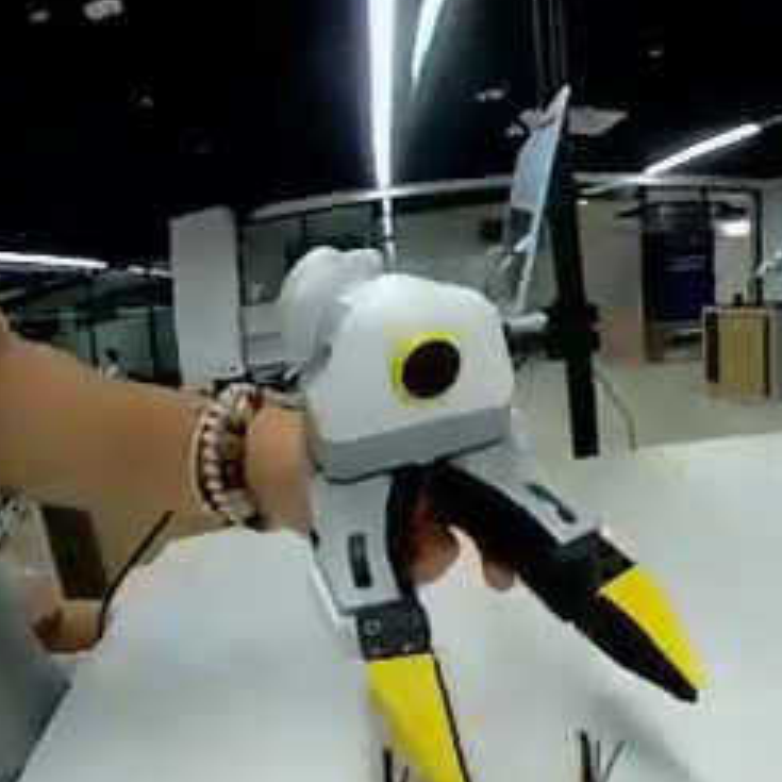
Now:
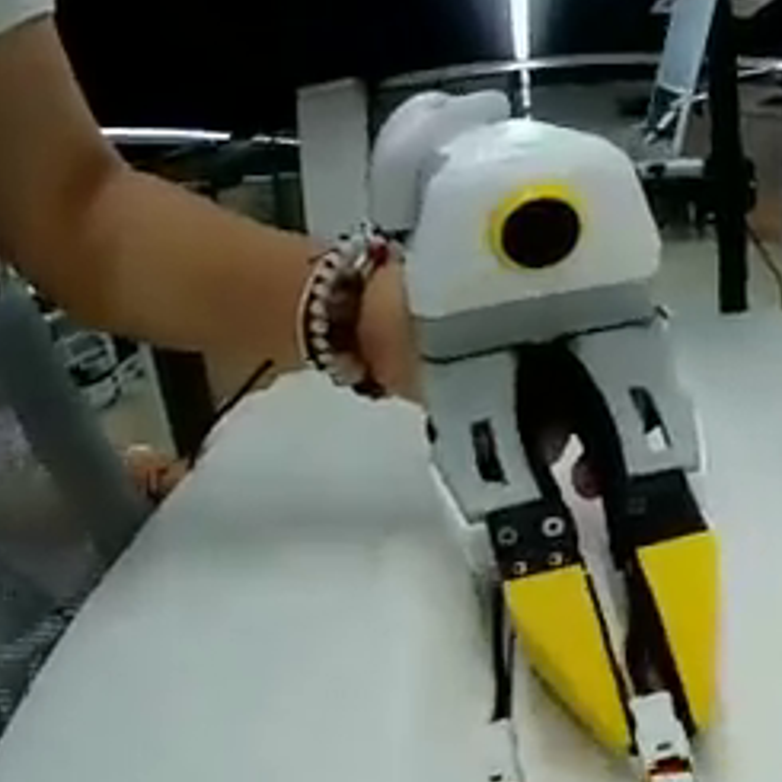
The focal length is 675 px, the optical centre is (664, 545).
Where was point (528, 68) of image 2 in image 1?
[389, 196]
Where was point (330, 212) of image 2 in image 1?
[201, 345]
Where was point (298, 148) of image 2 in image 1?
[171, 280]
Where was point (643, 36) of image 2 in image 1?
[499, 159]
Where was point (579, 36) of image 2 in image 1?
[439, 162]
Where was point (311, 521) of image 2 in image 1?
[217, 691]
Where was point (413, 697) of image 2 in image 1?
out of view
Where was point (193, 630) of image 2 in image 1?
out of view
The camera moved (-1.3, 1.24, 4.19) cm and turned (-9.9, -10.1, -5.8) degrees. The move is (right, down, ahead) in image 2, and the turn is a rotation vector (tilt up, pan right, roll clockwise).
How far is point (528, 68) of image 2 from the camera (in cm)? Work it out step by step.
Same point in image 1: (389, 196)
Lens distortion: too large to triangulate
Depth ~ 499.4 cm
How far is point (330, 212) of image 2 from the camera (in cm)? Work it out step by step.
Same point in image 1: (201, 345)
Lens distortion: too large to triangulate
Depth ~ 527.9 cm
